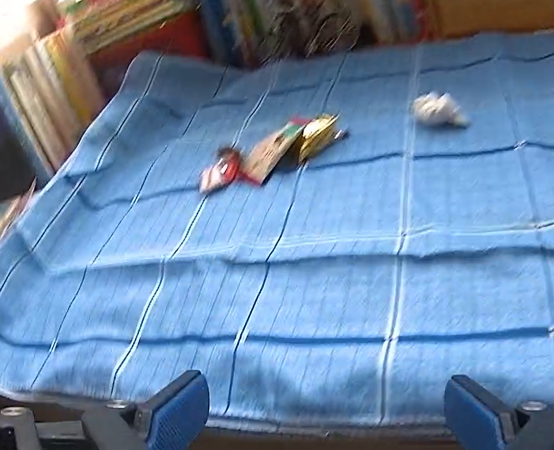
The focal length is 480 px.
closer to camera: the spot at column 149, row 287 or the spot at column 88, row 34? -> spot at column 149, row 287
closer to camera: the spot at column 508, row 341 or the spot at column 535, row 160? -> spot at column 508, row 341
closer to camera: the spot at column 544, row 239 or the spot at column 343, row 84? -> spot at column 544, row 239
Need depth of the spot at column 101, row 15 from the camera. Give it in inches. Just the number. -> 30.1
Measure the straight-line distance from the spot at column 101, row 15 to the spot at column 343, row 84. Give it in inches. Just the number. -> 18.2
